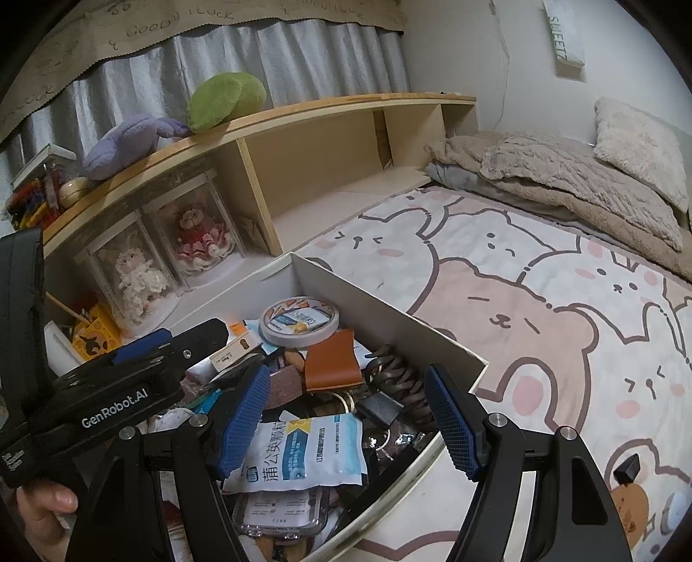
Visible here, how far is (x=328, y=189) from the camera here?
84.0cm

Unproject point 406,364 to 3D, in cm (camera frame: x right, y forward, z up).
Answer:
(5.5, 24.5, -6.4)

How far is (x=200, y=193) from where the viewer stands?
0.45m

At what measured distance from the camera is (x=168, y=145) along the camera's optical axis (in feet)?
0.96

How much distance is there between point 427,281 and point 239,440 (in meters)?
0.40

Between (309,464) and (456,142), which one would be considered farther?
(456,142)

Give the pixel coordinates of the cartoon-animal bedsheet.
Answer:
(497, 276)

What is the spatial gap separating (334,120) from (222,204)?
0.53 metres

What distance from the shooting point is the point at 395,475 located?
150mm

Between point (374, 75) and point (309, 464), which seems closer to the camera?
point (309, 464)

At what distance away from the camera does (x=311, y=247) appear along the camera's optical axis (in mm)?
533

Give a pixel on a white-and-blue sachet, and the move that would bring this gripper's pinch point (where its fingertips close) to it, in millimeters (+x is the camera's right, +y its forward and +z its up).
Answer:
(309, 454), offset (-26, 19, -63)

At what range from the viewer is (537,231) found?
49.6 cm

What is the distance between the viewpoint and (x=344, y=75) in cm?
74.1

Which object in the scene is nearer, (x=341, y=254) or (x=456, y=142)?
(x=341, y=254)

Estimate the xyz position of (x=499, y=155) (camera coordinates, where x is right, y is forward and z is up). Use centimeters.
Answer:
(42.4, 58.6, 39.8)

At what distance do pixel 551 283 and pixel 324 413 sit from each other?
43.8cm

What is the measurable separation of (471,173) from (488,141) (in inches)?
6.42

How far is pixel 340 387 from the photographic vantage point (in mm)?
200
